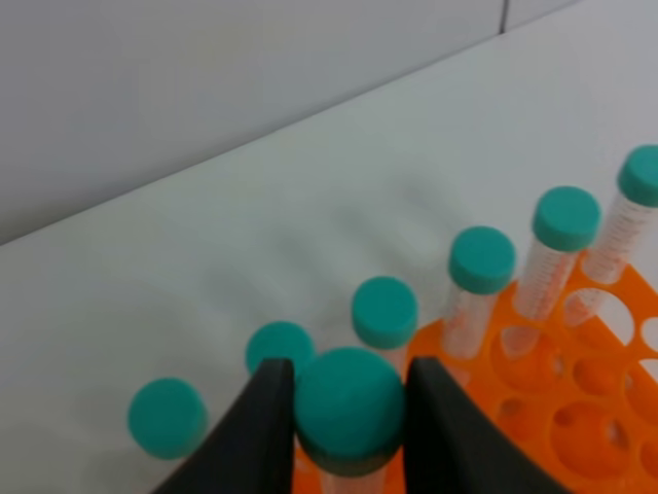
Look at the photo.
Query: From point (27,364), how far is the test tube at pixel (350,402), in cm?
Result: Roughly 24.5 cm.
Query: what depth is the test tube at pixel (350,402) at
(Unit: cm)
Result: 10.8 cm or so.
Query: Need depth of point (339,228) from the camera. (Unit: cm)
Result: It's about 35.0 cm away.
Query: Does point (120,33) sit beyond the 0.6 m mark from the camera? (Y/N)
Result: N.
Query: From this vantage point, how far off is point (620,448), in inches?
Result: Somewhere near 9.5 in.
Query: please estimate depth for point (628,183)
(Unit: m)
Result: Depth: 0.219 m.
